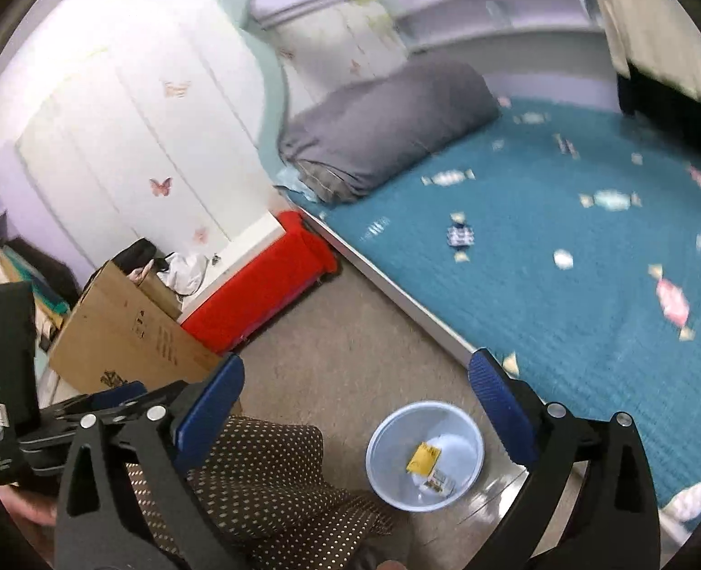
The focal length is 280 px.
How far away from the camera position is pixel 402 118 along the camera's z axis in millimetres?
830

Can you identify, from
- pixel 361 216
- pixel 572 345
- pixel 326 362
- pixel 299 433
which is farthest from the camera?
pixel 326 362

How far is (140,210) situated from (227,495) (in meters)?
1.459

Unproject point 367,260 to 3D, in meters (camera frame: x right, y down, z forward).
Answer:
(0.045, -0.065, 0.744)

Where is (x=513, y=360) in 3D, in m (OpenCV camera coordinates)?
(0.248, 0.118, 0.365)

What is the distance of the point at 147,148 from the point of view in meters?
0.994

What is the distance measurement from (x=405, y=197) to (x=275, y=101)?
3.036 ft

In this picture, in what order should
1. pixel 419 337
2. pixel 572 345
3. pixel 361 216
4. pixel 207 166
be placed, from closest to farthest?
pixel 572 345 → pixel 361 216 → pixel 419 337 → pixel 207 166

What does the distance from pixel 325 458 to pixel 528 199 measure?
0.979 meters

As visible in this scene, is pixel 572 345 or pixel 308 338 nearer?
pixel 572 345

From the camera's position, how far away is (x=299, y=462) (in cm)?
37.3

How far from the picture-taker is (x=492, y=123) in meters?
0.919

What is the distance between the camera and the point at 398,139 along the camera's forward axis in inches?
33.30

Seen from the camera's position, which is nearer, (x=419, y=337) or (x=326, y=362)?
(x=419, y=337)

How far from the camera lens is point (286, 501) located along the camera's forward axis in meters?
0.244

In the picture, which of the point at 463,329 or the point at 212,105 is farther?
the point at 212,105

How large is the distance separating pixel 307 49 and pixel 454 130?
0.929 metres

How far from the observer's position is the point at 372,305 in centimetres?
118.5

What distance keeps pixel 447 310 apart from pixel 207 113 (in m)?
1.374

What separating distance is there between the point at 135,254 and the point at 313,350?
96.8 centimetres

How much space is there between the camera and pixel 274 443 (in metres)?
0.347

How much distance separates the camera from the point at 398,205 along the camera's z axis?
31.66 inches

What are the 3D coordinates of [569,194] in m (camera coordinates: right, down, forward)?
(0.534, -0.216, 0.501)
